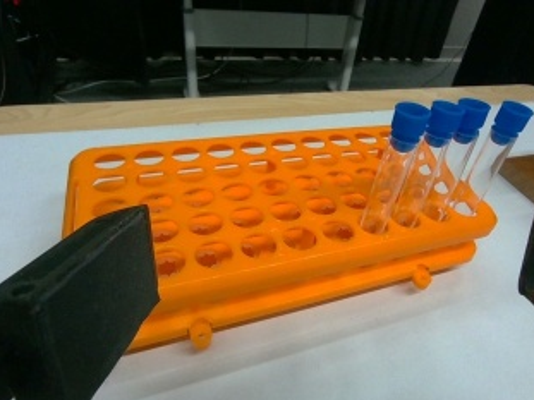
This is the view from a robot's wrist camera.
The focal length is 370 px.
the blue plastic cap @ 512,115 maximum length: 2.2 cm.
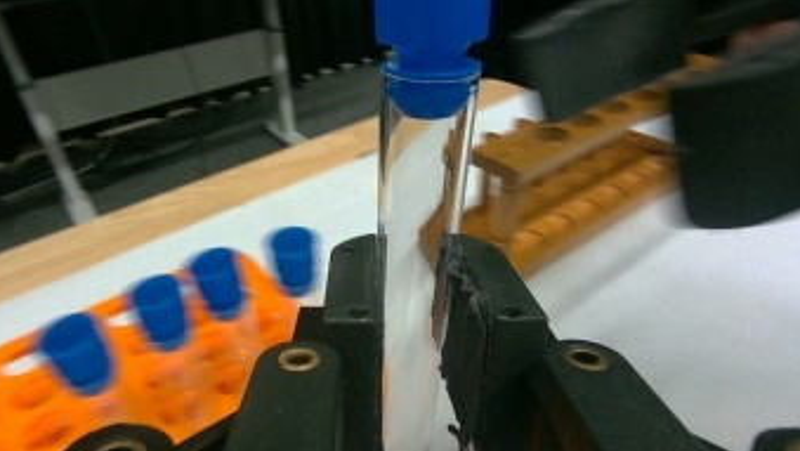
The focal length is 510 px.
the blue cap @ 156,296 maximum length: 2.1 cm.
